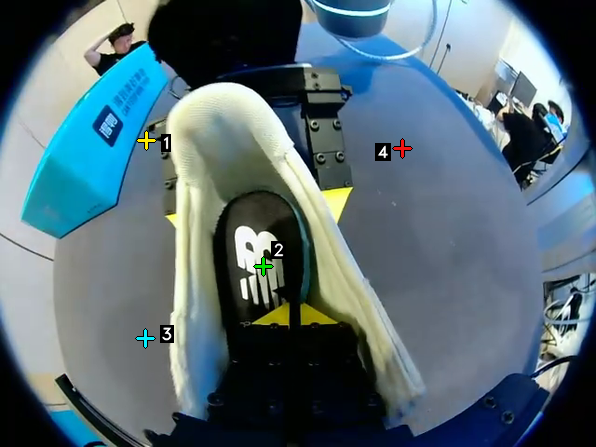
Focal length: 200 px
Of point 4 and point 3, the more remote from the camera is point 4.
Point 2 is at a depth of one hundred four millimetres.
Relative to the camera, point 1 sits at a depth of two hundred twenty-seven millimetres.
